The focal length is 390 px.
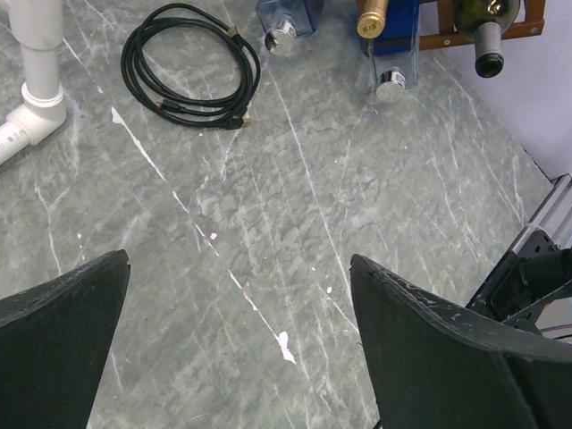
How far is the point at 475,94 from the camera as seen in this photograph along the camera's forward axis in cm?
72.5

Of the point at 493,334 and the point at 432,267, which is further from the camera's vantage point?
the point at 432,267

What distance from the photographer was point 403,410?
9.8cm

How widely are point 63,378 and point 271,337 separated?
0.30m

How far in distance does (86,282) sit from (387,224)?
1.458 ft

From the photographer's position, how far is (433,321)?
86mm

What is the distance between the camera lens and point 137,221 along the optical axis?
36.7cm

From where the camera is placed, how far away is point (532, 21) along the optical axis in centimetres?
54.1

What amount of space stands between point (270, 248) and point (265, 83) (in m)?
0.23

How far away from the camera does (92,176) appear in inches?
14.31

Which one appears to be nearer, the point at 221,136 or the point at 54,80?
the point at 54,80

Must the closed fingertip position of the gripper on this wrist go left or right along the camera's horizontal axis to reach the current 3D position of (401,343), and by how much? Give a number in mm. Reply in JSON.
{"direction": "right", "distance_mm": 48}

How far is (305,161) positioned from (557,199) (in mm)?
499

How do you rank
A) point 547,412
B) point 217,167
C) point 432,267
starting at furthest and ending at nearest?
1. point 432,267
2. point 217,167
3. point 547,412

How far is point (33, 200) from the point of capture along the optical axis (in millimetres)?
331

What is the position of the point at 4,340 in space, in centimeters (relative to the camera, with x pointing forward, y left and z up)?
(7.2, 5.6, -2.5)

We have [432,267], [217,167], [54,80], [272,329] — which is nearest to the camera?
[54,80]

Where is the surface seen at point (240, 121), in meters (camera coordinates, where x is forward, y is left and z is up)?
(0.454, 0.054, 0.109)

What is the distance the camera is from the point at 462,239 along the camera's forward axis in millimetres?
564

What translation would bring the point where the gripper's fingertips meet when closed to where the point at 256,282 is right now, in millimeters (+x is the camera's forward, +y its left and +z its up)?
(252, 13, -53)

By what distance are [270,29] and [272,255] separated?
25.5 cm

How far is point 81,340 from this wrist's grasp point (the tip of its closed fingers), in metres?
0.06

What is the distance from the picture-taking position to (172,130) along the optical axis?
0.42 metres

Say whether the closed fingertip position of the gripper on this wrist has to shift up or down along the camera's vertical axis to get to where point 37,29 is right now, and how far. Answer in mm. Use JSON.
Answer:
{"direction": "up", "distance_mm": 147}

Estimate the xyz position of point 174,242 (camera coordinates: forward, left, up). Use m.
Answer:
(0.376, 0.111, -0.028)

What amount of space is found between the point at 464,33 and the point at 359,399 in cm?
48.3

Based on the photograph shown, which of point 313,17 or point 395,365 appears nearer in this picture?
point 395,365
